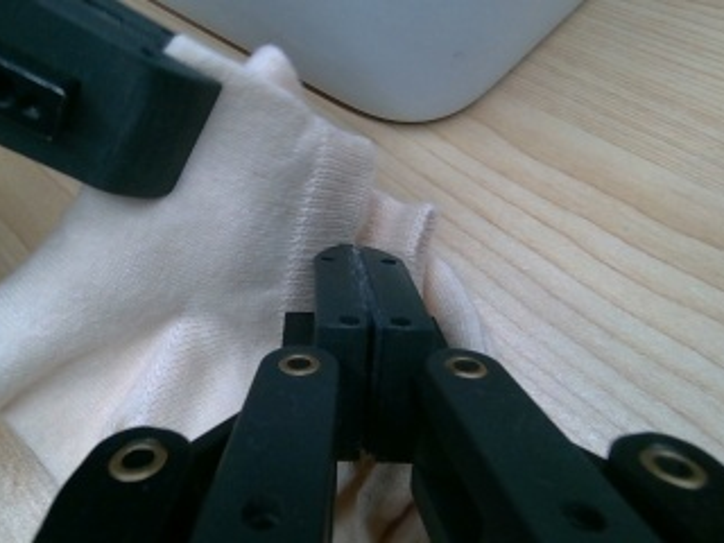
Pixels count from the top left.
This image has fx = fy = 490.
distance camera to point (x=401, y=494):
8 cm.
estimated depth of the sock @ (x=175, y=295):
8 cm.
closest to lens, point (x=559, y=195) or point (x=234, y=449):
Point (x=234, y=449).
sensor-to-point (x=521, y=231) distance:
14 cm.
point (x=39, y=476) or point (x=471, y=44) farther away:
Point (x=471, y=44).
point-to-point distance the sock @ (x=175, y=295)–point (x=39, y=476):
6 cm.
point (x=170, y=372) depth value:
8 cm.
